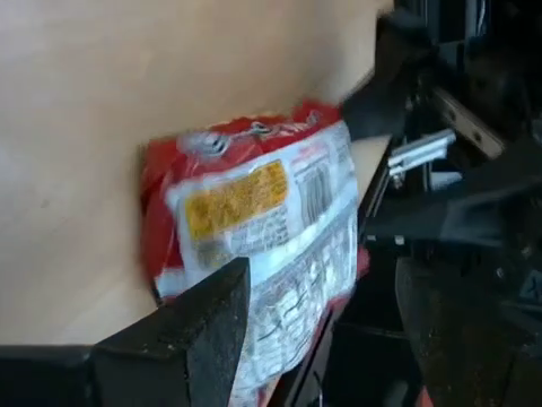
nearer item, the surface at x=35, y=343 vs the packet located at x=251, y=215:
The surface at x=35, y=343.
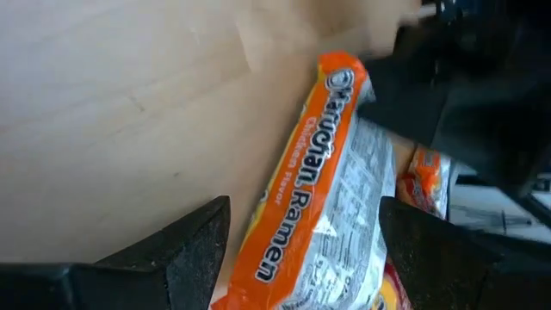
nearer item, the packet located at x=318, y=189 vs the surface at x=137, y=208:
The surface at x=137, y=208.
